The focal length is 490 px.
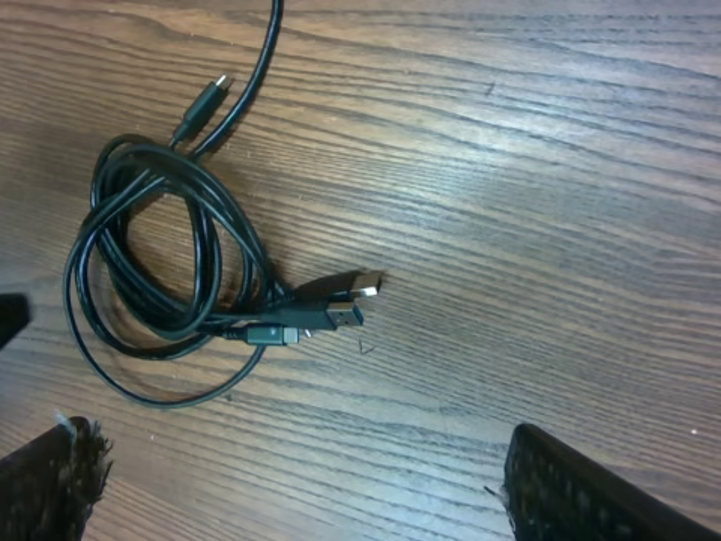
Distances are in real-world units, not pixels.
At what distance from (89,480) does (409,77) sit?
199 millimetres

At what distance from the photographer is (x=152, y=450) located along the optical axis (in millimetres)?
289

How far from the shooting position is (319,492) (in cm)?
26.2

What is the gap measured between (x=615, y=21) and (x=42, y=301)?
1.120 feet

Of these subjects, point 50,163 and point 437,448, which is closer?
point 437,448

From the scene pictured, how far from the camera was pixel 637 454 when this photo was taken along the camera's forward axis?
218mm

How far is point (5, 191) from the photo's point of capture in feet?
0.96

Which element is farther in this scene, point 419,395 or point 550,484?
point 419,395

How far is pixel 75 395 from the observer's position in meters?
0.30

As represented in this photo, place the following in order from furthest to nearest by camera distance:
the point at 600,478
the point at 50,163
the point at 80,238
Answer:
the point at 50,163
the point at 80,238
the point at 600,478

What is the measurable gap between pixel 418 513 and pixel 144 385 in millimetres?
172

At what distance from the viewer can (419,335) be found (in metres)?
0.24

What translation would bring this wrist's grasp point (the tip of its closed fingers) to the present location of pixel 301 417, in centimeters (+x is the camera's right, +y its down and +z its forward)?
(-2.2, 4.4, 16.4)

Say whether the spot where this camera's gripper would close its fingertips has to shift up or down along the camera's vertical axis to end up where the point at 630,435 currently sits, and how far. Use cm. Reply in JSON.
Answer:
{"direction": "down", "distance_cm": 3.5}

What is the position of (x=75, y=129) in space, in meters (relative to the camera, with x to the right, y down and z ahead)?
(-0.169, -0.083, 0.272)

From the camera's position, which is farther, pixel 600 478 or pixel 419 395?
pixel 419 395

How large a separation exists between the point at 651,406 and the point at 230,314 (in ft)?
0.62

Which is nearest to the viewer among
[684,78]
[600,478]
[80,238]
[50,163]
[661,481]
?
[600,478]

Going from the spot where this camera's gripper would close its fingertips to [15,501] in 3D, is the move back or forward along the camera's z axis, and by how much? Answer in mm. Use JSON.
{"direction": "back", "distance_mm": 33}

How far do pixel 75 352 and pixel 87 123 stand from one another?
0.469 feet

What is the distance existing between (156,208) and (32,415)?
0.601ft

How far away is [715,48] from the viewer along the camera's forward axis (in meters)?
0.19

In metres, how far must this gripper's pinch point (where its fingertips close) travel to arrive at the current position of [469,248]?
0.15

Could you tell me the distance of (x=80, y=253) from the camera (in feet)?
0.86

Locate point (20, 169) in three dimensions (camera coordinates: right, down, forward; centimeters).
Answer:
(-21.6, -6.5, 28.7)

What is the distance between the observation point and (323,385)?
25.2cm

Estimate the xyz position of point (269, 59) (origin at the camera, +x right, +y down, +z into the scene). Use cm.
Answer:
(-4.5, -10.4, 23.5)
